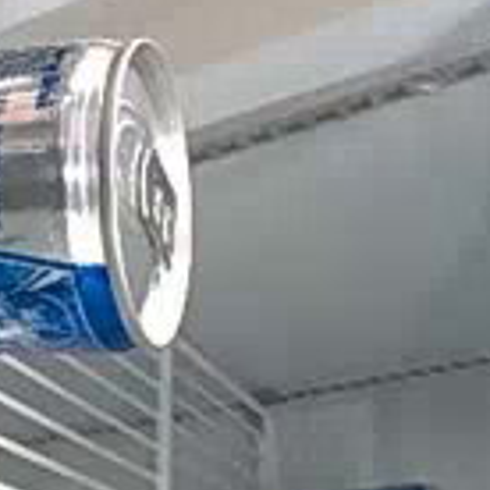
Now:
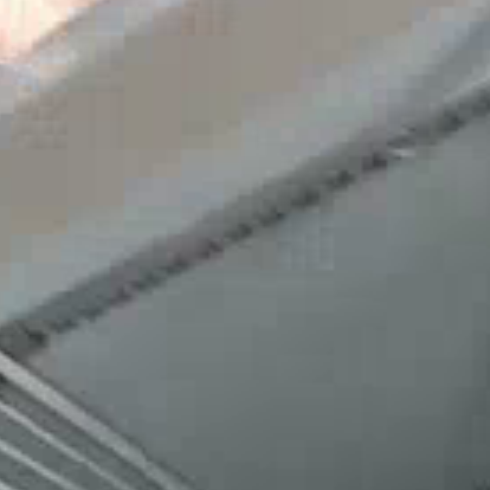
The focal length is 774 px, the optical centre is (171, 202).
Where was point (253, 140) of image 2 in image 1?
[290, 57]
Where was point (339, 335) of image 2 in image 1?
[335, 230]
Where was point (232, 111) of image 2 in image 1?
[275, 30]
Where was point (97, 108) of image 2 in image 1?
[150, 10]
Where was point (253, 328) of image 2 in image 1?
[260, 214]
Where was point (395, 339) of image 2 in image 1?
[385, 239]
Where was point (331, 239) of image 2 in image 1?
[345, 150]
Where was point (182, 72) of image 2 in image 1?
out of view
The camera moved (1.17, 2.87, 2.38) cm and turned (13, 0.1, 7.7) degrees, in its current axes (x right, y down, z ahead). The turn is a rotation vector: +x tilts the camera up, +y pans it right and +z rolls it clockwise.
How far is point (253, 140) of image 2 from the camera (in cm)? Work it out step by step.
Same point in image 1: (290, 57)
Lens distortion: small
With the camera's turn undone = (290, 57) rotated by (-13, -0.1, -7.7) degrees = (278, 220)
Parallax in y = 220 − 140 = 80 px
Pixels from centre = 220 − 202 = 18 px
Depth = (focal length × move down − pixels from centre × move ahead) ÷ parallax = (774 × 2.87 − 18 × 2.38) ÷ 80 = (2221.38 − 42.84) ÷ 80 = 2178.54 ÷ 80 = 27.2 cm
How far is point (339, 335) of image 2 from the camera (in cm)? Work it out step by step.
Same point in image 1: (335, 230)
Lens distortion: small
With the camera's turn undone = (335, 230) rotated by (-13, -0.1, -7.7) degrees = (353, 387)
Parallax in y = 387 − 335 = 52 px
Pixels from centre = 387 − 202 = 185 px
Depth = (focal length × move down − pixels from centre × move ahead) ÷ parallax = (774 × 2.87 − 185 × 2.38) ÷ 52 = (2221.38 − 440.3) ÷ 52 = 1781.08 ÷ 52 = 34.3 cm
